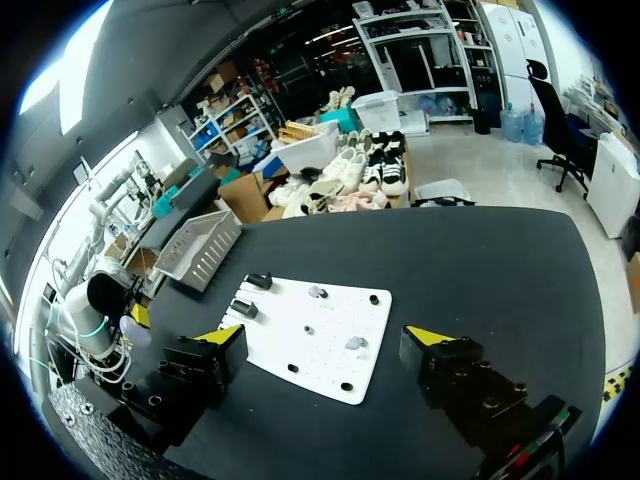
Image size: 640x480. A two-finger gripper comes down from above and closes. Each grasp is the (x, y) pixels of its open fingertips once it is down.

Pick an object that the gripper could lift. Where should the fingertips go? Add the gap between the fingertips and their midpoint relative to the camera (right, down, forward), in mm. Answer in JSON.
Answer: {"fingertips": [[345, 359], [370, 335]], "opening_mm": 42, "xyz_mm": [41, 118, 236]}

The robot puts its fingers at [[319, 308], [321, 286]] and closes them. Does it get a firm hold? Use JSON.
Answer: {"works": true}

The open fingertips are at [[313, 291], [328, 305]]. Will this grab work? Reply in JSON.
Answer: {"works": true}

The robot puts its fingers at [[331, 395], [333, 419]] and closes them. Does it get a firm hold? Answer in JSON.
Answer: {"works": false, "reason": "misses"}

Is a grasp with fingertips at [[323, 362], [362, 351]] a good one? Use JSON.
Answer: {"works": false, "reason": "misses"}

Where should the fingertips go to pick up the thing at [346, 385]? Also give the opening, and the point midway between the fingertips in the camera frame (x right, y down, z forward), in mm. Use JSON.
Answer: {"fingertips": [[347, 399], [348, 374]], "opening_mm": 32, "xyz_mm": [28, 161, 211]}

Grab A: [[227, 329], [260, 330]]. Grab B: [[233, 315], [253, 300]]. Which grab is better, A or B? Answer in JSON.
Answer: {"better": "B", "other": "misses"}

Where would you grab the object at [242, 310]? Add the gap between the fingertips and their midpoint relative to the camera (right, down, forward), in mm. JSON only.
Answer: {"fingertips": [[241, 325], [255, 298]], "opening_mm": 56, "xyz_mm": [-135, 108, 347]}

